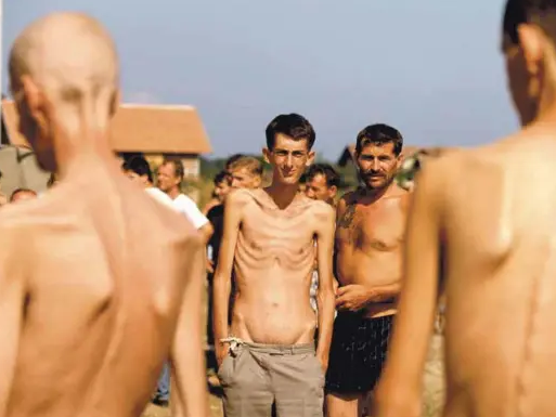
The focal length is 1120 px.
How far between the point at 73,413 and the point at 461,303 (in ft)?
3.15

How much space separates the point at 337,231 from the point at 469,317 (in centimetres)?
463

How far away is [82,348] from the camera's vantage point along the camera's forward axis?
2600 mm

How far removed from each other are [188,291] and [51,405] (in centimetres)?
46

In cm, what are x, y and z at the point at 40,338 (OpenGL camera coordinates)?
(-54, -29, -255)

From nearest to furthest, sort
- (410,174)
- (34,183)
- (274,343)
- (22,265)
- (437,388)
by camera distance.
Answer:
(22,265) → (274,343) → (437,388) → (34,183) → (410,174)

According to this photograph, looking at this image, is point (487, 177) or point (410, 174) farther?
point (410, 174)

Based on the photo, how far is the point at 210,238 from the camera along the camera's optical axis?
423 inches

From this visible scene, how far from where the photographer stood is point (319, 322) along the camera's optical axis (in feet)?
21.5

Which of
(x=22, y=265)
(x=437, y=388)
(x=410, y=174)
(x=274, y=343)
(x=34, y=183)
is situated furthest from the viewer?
(x=410, y=174)

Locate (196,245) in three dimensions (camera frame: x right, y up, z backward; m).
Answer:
(-0.21, -0.10, -2.89)

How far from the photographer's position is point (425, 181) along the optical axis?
2722 mm

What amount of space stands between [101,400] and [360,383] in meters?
4.47

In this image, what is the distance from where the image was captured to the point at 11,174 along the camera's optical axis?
14502mm

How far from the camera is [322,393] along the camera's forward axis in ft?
21.2

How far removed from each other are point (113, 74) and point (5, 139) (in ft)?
162

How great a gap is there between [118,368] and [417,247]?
0.78 metres

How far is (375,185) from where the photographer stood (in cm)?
707

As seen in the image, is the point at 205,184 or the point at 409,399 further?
the point at 205,184

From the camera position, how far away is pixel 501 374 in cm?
266

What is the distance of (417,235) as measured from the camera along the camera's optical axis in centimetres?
273

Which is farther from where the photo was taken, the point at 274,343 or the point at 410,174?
the point at 410,174

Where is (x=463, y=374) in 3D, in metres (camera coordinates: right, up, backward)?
(0.45, -0.40, -2.70)
